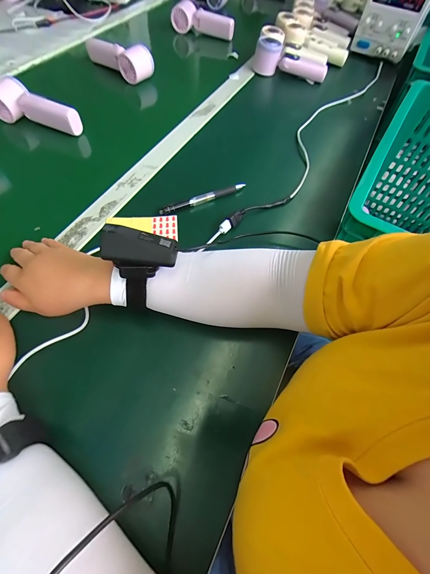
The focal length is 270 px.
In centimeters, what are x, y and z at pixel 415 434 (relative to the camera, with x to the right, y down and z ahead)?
(11.9, 8.7, 16.1)

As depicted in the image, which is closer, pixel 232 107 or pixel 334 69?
pixel 232 107

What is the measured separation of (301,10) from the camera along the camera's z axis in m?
0.70

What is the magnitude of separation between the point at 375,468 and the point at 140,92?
757 mm

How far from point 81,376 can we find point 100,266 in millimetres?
124

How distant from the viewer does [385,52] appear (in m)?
0.66

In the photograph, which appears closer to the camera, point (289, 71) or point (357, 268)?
point (357, 268)

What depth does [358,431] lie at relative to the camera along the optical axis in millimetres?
181

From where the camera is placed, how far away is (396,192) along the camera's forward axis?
0.72 metres

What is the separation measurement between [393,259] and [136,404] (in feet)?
0.95

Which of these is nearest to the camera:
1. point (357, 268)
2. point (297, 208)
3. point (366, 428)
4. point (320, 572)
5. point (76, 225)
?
point (320, 572)

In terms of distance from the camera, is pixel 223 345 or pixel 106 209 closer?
pixel 223 345

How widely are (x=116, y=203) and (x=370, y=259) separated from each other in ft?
1.14

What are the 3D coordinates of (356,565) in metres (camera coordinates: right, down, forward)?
(0.072, 0.141, 0.138)

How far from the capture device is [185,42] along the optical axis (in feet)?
2.58

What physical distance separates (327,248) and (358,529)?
20.0 cm

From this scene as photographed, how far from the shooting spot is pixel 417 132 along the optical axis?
0.59m

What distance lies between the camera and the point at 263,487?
0.635 ft

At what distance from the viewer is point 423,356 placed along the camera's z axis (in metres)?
0.17

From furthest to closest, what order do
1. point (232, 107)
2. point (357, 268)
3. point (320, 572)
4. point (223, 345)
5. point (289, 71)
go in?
point (289, 71) > point (232, 107) > point (223, 345) > point (357, 268) > point (320, 572)

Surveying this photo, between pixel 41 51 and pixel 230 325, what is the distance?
2.680 ft

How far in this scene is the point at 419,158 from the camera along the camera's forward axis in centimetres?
62.5

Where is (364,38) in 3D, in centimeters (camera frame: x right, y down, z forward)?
(37.0, -61.0, 67.1)
